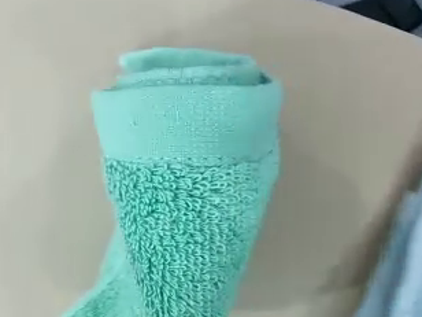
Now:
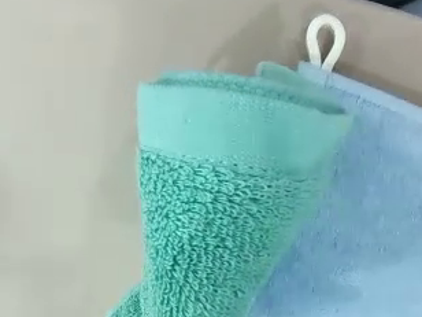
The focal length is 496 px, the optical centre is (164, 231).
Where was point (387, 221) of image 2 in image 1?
out of view
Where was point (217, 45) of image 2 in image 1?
[361, 102]
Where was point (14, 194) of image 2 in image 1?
[58, 263]
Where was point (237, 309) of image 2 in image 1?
moved
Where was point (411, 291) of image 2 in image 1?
out of view
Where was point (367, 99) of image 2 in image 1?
out of view
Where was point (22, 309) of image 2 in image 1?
out of view
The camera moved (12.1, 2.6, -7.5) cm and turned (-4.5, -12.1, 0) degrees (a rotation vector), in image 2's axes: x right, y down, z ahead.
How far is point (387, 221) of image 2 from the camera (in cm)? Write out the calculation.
Same point in image 1: out of view, so can't triangulate
Depth by eye ≈ 26.2 cm
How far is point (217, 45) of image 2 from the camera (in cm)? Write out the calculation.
Same point in image 1: (361, 102)
Lens distortion: too large to triangulate
Depth by eye ≈ 28.5 cm
